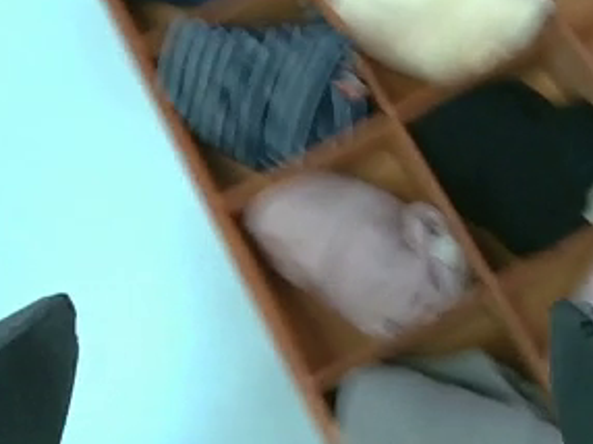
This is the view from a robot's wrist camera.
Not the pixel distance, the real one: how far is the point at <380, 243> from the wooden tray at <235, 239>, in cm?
6.2 cm

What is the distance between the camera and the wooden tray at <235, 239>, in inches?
13.7 in

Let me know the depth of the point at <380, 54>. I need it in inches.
14.5 in

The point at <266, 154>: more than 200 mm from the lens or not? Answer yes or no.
Yes

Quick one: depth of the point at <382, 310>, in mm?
333 mm

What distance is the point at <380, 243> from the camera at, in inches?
13.3 in

